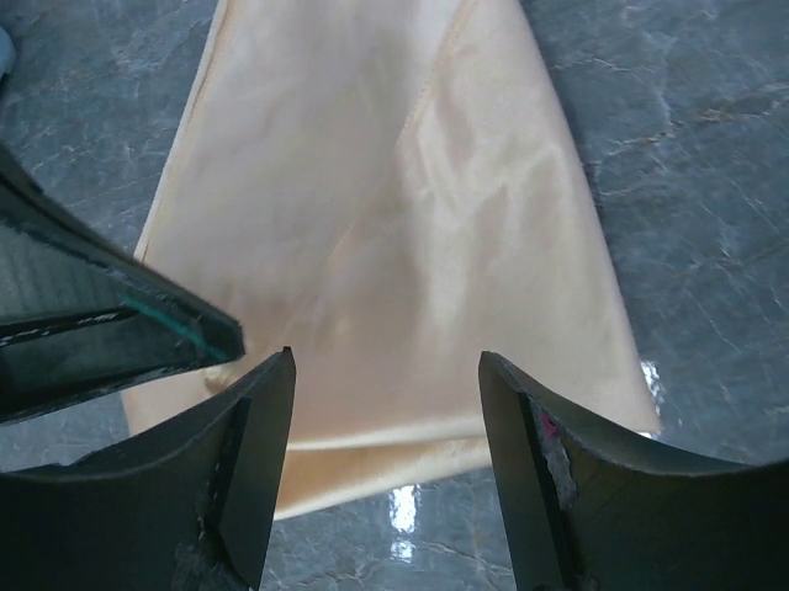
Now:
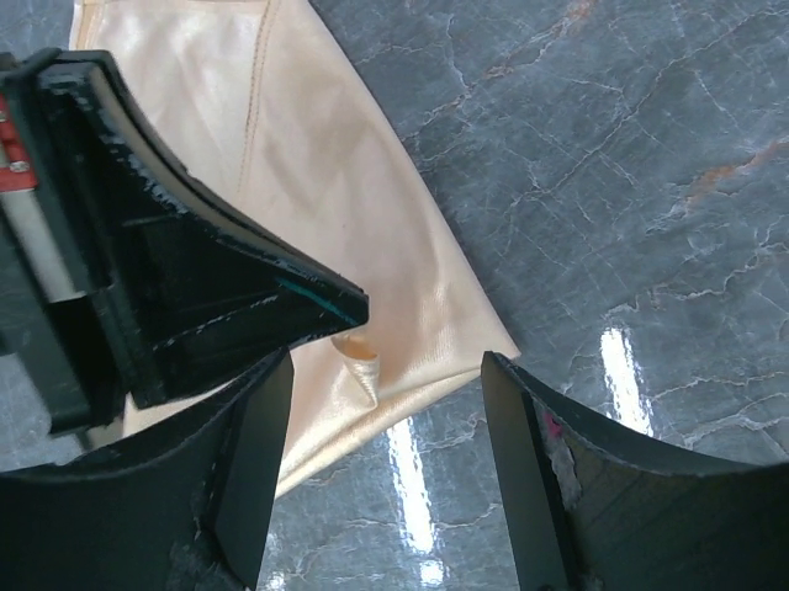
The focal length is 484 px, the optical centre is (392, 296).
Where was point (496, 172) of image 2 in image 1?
[681, 227]
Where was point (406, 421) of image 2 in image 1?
hidden
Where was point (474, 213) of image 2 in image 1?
[643, 265]
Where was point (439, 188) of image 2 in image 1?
[610, 228]
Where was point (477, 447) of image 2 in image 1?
hidden
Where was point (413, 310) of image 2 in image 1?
[549, 350]
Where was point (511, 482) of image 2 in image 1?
on the gripper
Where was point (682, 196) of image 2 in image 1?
out of view
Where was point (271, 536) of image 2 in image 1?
[337, 533]
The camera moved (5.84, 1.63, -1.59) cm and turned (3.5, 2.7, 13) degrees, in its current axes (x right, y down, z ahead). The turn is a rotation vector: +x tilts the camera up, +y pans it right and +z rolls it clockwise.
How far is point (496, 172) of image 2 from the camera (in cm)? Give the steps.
Same point in image 1: (681, 227)
Lens distortion: small
With the camera's turn undone = (681, 227) rotated by (-3.5, -2.7, -13) degrees = (630, 200)
Parallax in x = 630 − 496 = 134 px
Pixels from centre = 630 − 392 = 238 px
Depth = (focal length × move right − pixels from centre × move ahead) / parallax = (484 × 5.84 − 238 × (-1.59)) / 134 = (2826.56 − (-378.42)) / 134 = 3204.98 / 134 = 23.9 cm
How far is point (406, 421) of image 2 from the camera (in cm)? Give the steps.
Same point in image 1: hidden, so can't triangulate
Depth by eye ≈ 24.9 cm
